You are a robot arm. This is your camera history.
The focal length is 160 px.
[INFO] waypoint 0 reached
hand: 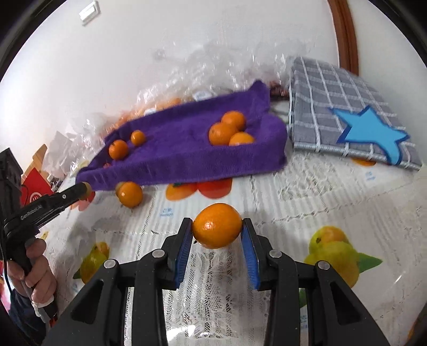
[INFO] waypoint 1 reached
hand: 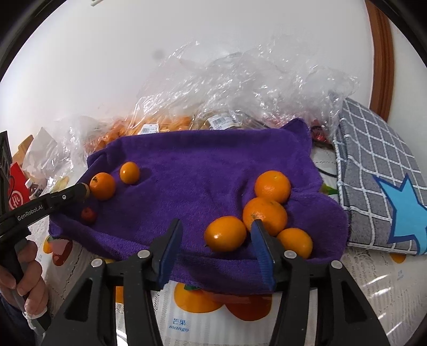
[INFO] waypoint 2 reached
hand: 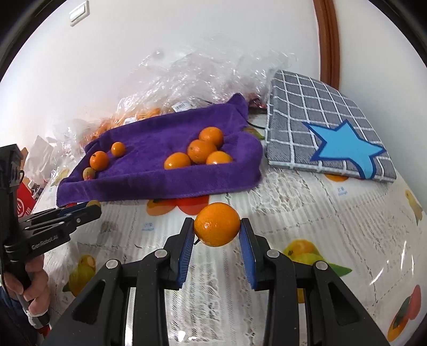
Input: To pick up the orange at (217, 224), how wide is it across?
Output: about 32 millimeters
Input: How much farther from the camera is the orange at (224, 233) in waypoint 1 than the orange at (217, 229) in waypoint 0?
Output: 27 millimeters
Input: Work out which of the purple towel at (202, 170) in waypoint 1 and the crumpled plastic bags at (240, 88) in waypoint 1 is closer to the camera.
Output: the purple towel
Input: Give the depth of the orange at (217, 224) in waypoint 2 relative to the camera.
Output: about 110 millimeters
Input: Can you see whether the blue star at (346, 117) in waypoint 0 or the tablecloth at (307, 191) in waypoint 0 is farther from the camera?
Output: the blue star
